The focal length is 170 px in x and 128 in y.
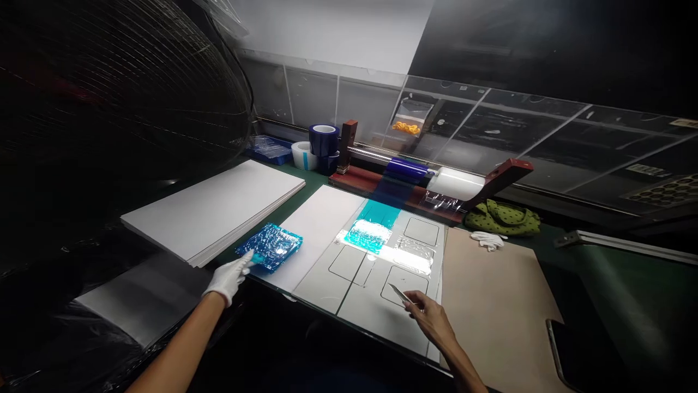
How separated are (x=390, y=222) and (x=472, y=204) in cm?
29.8

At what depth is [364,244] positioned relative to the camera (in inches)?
22.00

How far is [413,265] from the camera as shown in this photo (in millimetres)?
530

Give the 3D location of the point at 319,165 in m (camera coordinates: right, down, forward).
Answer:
(-0.124, -0.197, 0.803)

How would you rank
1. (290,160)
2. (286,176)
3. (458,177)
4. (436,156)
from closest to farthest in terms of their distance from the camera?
(458,177) < (436,156) < (286,176) < (290,160)

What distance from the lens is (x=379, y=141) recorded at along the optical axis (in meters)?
0.689

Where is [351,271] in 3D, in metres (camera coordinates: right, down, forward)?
(0.015, 0.295, 0.496)

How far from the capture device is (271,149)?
0.834 meters

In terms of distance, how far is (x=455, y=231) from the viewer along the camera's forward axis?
0.649m

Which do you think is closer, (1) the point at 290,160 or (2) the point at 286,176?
(2) the point at 286,176

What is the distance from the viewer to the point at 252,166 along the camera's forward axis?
2.439ft

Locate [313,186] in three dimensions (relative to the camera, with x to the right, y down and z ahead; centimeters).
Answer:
(-14.4, -5.8, 73.7)

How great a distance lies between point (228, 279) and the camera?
0.339m

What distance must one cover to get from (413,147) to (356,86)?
1.109 feet

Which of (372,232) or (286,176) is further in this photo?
(286,176)

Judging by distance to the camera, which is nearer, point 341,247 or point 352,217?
point 341,247

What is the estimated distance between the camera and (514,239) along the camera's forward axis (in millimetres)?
683

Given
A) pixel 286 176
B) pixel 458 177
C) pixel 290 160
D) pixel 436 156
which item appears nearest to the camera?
pixel 458 177

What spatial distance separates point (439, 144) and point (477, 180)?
21.3 centimetres

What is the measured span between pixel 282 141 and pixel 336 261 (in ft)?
2.622

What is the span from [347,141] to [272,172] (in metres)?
0.375

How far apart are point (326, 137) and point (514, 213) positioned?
867 millimetres

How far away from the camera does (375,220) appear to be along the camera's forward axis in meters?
0.648
